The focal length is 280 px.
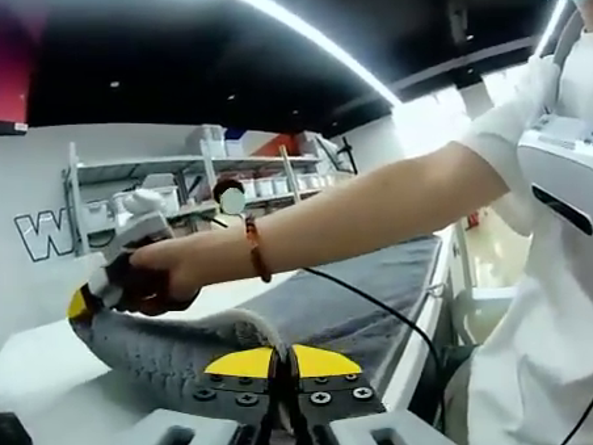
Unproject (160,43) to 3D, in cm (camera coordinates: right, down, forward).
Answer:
(-125.5, -170.1, 198.8)

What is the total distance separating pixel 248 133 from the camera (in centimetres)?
457.7

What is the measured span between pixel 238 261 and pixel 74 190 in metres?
2.225

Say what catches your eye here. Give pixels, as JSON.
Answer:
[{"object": "grey towel", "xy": [249, 332]}]

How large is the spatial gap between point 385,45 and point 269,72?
167.7cm

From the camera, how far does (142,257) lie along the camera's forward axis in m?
0.279

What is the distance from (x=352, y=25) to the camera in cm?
261.5

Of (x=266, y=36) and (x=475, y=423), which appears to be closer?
(x=475, y=423)

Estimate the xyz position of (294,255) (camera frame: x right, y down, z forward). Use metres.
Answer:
(-0.002, 0.030, 0.252)

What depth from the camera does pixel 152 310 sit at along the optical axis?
0.299 m

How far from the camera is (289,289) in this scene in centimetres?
51.3

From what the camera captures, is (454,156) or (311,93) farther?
(311,93)

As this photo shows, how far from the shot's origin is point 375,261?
537 millimetres

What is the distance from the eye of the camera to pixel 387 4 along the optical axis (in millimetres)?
2263

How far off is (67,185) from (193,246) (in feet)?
8.937

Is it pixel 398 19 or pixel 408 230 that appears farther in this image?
pixel 398 19

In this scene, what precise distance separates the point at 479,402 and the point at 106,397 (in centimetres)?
40.6

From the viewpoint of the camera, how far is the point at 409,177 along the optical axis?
23.7cm
